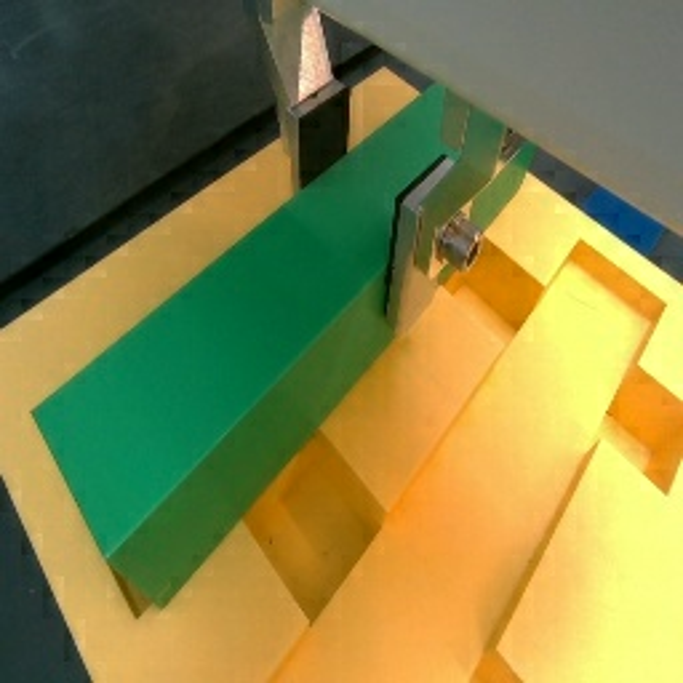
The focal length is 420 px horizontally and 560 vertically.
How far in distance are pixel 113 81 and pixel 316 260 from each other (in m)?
0.199

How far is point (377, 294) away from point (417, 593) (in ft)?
0.229

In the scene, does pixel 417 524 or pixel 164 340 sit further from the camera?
pixel 417 524

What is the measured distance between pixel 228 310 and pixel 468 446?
92 mm

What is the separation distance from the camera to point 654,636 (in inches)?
4.60

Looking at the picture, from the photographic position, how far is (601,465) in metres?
0.139

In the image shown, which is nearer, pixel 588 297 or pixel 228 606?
pixel 228 606

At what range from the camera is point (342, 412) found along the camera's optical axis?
143 mm

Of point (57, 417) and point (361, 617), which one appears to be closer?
point (57, 417)

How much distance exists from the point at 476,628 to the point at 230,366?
0.305 ft

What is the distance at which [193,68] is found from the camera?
267 millimetres

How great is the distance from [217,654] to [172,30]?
0.875 feet

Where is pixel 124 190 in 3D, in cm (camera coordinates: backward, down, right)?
(-25.0, -6.9, -12.6)

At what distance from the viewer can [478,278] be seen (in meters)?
0.196

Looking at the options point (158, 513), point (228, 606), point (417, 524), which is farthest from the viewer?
point (417, 524)

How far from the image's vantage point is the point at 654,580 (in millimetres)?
124

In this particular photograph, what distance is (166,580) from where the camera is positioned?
10.6cm

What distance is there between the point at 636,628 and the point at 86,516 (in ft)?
0.474

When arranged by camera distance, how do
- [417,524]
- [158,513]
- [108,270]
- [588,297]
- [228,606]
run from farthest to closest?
[588,297]
[108,270]
[417,524]
[228,606]
[158,513]

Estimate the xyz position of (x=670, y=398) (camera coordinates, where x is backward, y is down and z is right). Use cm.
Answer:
(-15.5, 1.5, 12.6)

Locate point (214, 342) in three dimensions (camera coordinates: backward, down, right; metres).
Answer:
(-0.106, 0.000, -0.030)

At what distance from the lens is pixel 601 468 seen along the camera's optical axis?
0.139 m

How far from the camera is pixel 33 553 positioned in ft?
0.543
